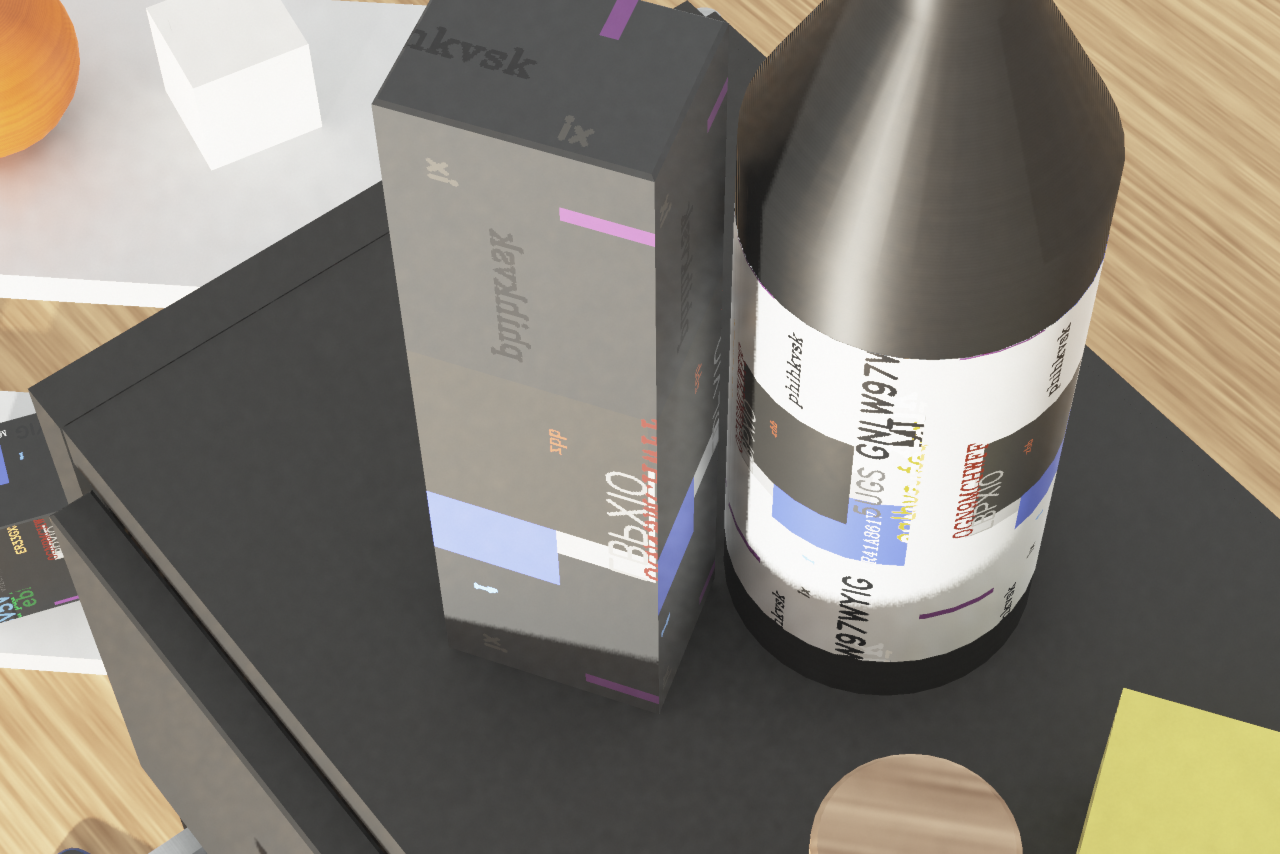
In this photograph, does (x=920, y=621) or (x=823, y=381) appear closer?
(x=823, y=381)

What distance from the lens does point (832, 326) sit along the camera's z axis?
1.510 ft

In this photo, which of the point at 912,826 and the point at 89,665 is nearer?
the point at 912,826

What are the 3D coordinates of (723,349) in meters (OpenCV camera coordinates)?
(0.020, -0.019, 0.616)

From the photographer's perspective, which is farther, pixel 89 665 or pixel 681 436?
pixel 89 665

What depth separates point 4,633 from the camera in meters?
1.259

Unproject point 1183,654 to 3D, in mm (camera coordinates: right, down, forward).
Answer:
(120, 50, 567)

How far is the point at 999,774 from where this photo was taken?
55.1 centimetres

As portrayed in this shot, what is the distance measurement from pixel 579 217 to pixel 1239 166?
3.527 ft

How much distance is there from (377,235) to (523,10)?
0.688 feet

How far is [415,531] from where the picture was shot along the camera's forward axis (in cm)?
58.8

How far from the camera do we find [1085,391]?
0.608 meters

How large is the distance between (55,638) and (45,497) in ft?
0.278

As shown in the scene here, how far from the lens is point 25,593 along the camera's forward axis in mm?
1249

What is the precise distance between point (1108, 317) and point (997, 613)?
2.802ft

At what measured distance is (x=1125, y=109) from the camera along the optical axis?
4.802 feet

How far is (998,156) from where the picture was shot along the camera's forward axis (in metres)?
0.433
